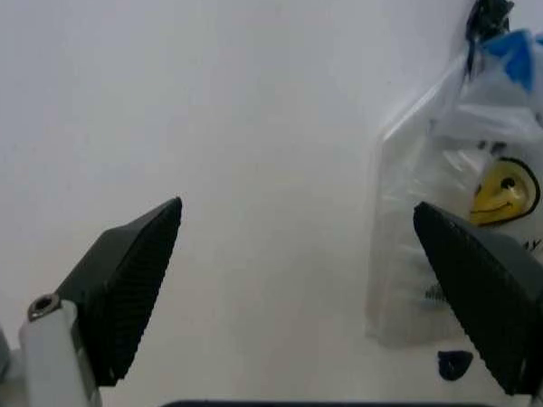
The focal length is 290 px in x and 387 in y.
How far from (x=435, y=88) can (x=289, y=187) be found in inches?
9.23

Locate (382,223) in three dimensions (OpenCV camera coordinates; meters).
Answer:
(0.172, 0.024, 0.455)

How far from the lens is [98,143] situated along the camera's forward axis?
41.8 cm

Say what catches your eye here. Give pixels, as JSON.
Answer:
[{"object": "garbage bag", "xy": [465, 214]}]

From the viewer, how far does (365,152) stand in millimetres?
441

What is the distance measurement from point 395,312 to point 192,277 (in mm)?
334

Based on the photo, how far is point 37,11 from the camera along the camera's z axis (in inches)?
15.17

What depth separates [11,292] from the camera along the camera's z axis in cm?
45.0

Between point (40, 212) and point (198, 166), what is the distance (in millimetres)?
239

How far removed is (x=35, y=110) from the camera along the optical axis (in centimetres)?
40.6

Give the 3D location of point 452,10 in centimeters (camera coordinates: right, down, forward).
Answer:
(25.6, -20.5, 41.3)

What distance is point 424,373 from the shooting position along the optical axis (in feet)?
1.699

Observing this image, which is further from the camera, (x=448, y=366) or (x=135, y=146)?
(x=448, y=366)

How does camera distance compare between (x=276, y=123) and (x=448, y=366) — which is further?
(x=448, y=366)

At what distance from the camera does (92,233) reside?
440 mm

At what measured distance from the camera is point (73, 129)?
41.3 centimetres

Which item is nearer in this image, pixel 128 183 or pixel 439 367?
pixel 128 183

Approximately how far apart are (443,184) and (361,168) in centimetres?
12.6
